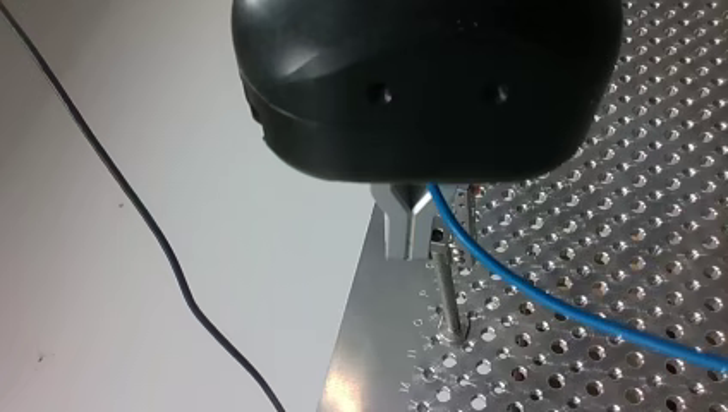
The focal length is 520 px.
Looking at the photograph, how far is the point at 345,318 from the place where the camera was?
338 millimetres

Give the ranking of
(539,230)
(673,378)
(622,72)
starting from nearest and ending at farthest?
(673,378)
(539,230)
(622,72)

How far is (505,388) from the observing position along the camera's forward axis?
0.296 m

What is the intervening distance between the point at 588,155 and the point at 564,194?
3.6cm

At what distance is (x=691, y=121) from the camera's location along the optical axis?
357mm

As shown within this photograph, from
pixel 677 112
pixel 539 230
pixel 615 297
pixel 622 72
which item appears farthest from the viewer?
pixel 622 72

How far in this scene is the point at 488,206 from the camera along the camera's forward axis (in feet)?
1.170

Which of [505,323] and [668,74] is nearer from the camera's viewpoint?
[505,323]

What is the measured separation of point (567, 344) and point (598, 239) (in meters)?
0.072

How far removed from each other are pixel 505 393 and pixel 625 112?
0.715 feet

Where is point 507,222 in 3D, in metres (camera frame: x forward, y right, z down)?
(0.351, 0.092, 0.000)

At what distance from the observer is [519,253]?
1.098 feet

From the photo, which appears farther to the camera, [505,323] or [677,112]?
[677,112]

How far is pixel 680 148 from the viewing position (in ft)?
1.145

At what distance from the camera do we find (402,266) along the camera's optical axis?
347 millimetres

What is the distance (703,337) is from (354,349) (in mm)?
198

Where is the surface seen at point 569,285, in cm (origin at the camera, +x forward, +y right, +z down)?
(32.1, 12.2, 3.9)

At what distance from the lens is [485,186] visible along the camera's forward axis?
1.197 feet

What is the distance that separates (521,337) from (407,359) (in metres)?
0.069

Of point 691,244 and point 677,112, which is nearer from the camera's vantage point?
point 691,244

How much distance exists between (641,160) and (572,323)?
0.415 feet

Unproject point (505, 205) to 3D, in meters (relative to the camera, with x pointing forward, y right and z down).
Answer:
(0.354, 0.092, -0.012)

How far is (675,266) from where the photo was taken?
12.31 inches
